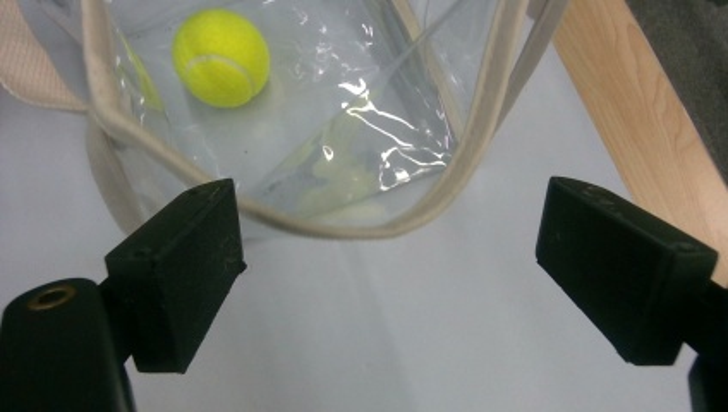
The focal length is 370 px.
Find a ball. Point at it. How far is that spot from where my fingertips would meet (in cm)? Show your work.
Where the fingertips would meet: at (392, 234), depth ≈ 11.2 cm
Ball: at (222, 57), depth ≈ 25.2 cm
Ahead = object depth - fingertip depth = 25.2 - 11.2 = 14.0 cm
Right of the fingertips ≈ -10.4 cm
Down from the fingertips ≈ -11.0 cm
Total distance = √(ahead² + right² + down²) = √(14.0² + (-10.4)² + (-11.0)²) = 20.6 cm
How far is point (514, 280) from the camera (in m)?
0.289
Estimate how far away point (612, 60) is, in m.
0.335
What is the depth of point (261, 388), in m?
0.271
